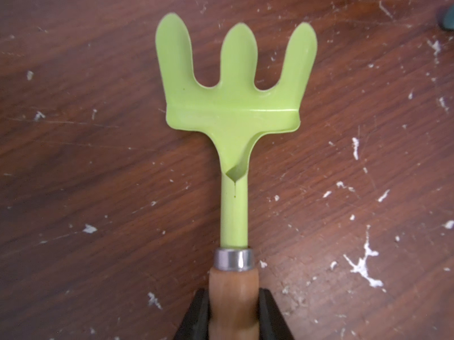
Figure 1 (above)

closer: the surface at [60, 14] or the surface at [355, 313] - The surface at [355, 313]
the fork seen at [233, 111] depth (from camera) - 0.104 m
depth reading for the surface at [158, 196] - 0.107 m
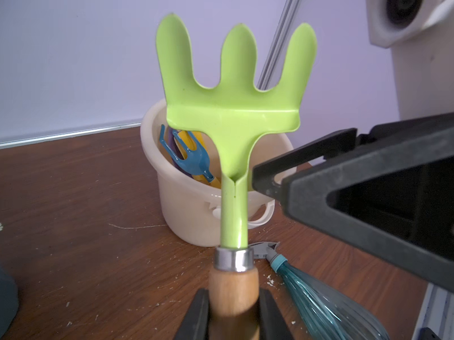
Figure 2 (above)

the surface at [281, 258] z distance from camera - 0.338 m
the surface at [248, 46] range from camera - 0.094 m
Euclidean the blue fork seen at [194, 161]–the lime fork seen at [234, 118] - 0.234 m
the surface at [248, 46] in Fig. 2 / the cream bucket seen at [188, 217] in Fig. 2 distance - 0.224 m
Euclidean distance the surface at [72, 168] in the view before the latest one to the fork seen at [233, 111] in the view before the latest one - 0.094 m
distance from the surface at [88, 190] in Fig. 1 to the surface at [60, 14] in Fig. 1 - 0.102 m
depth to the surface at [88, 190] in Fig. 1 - 0.107 m
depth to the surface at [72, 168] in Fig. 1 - 0.108 m
